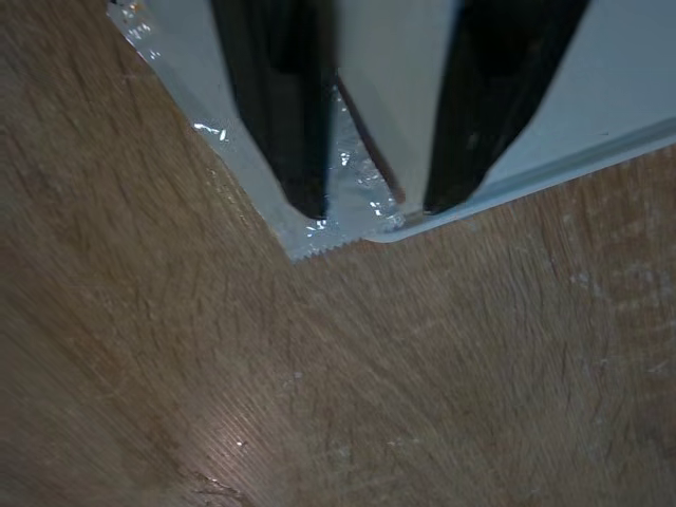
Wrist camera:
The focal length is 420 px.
- range to the point at (598, 163): 101 mm.
- depth excess of the point at (426, 399) over the point at (144, 123): 47 mm.
- the point at (547, 260) distance to camera: 118 mm.
- est. distance the point at (189, 239) to the point at (426, 399): 95 mm.
- depth at the point at (189, 239): 114 mm.
- the point at (521, 40) depth from viewpoint: 60 mm.
- the point at (137, 74) depth: 93 mm.
- the point at (521, 40)–the point at (144, 123) distance: 82 mm.
